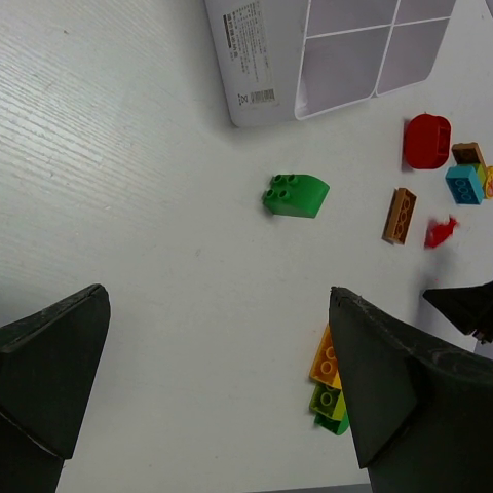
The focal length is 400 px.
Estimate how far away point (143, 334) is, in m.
0.303
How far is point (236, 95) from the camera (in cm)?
30.6
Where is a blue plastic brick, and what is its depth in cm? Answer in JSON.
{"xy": [461, 179], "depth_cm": 55.4}
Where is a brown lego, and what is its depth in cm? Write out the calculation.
Pixel: (402, 207)
Edges: (393, 241), (407, 189)
Apparent size = sqrt((407 - 393)^2 + (241 - 189)^2) = 54 px
Real size ≈ 6.6 cm
Depth = focal length * real size / apparent size = 400 * 6.6 / 54 = 48.9 cm
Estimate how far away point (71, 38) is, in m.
0.243
